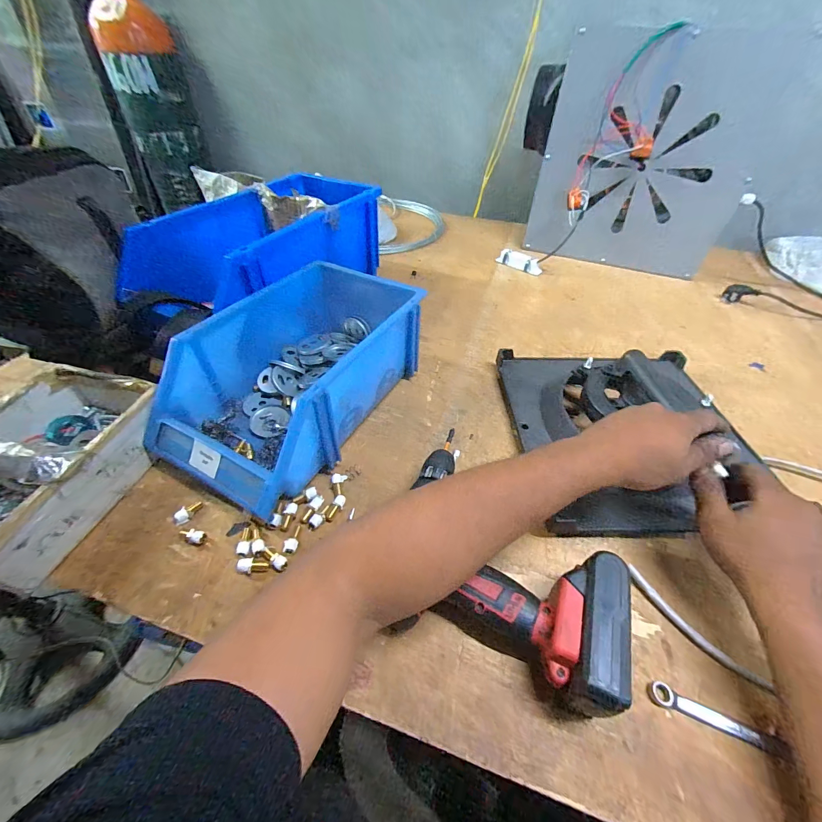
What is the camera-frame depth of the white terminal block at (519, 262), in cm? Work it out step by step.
Opposite edges: (498, 255), (542, 271)
Real size across the view ≈ 11.1 cm
Size in pixels = √((542 − 498)² + (271 − 255)²) = 47 px
Focal length ≈ 350 px
Depth = focal length × real size / size in pixels = 350 × 11.1 / 47 = 82.7 cm
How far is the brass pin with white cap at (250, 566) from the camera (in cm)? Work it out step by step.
Opposite edges: (235, 566), (269, 565)
Real size across the view ≈ 3.3 cm
Size in pixels = √((269 − 235)² + (566 − 565)²) = 34 px
Depth = focal length × real size / size in pixels = 350 × 3.3 / 34 = 34.0 cm
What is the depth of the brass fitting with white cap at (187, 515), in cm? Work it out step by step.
Opposite edges: (174, 523), (202, 502)
Real size across the view ≈ 3.8 cm
Size in pixels = √((202 − 174)² + (523 − 502)²) = 35 px
Depth = focal length × real size / size in pixels = 350 × 3.8 / 35 = 38.0 cm
